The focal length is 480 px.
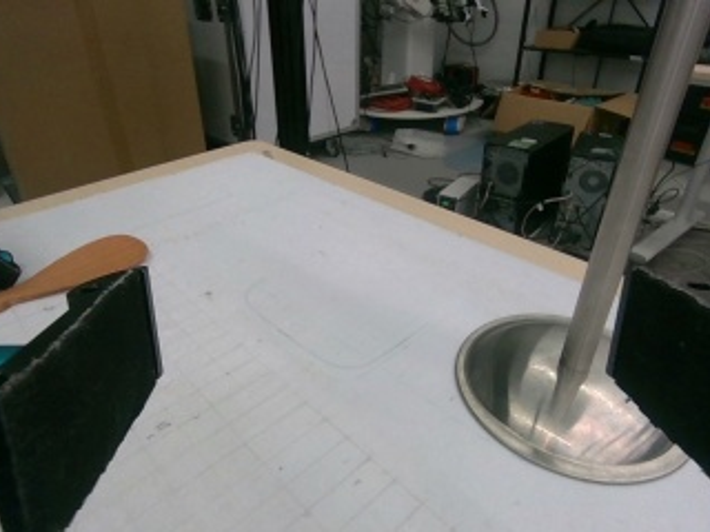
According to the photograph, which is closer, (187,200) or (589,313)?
(589,313)

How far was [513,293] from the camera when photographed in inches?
16.51

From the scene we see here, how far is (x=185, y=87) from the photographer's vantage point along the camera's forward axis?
1991mm

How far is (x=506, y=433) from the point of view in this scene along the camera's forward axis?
290 mm

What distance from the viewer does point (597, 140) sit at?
1761 millimetres

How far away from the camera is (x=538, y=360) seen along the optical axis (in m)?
0.343

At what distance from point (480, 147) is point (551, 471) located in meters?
2.767

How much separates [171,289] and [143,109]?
1.772 meters

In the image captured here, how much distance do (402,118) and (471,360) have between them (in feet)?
9.616

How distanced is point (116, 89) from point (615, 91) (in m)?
2.777

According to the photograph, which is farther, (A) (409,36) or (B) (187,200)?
(A) (409,36)

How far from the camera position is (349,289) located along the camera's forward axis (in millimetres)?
426

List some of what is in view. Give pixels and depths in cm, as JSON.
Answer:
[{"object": "spatula", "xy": [3, 293], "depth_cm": 40.7}]

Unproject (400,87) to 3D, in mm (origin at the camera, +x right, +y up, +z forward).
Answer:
(295, 1174, 3183)

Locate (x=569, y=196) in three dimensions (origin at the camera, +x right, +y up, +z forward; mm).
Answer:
(740, 243, 1708)

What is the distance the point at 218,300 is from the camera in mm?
412

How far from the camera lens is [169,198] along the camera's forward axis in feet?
1.971

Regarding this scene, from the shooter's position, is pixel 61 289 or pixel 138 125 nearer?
pixel 61 289
